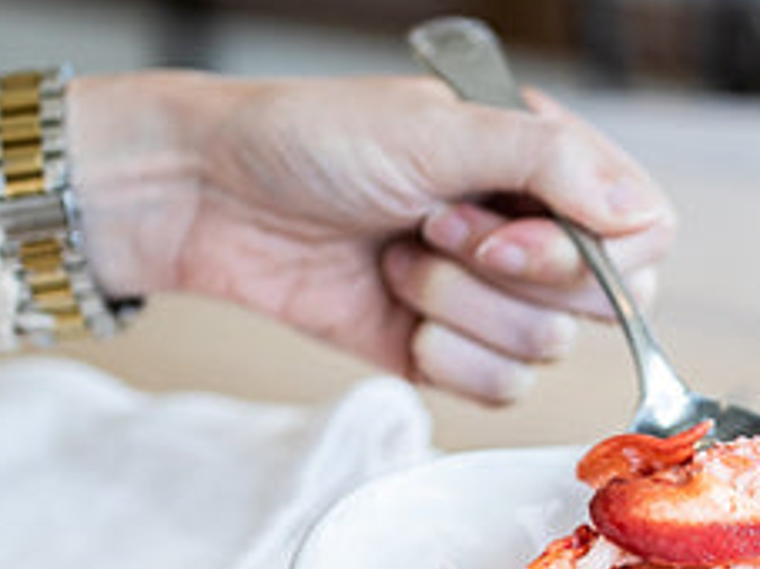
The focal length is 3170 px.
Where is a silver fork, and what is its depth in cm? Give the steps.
Location: (657, 376)
Opposite edges: (436, 21), (714, 440)
Apparent span = √((714 − 436)² + (440 − 21)²) = 503 px
True span ≈ 13.2 cm
Depth = focal length × true span ÷ apparent span = 3170 × 13.2 ÷ 503 = 83.2 cm
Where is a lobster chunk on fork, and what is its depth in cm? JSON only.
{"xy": [731, 500], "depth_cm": 64.6}
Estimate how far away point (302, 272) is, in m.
0.89
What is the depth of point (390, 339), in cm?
90.5
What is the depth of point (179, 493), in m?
0.80
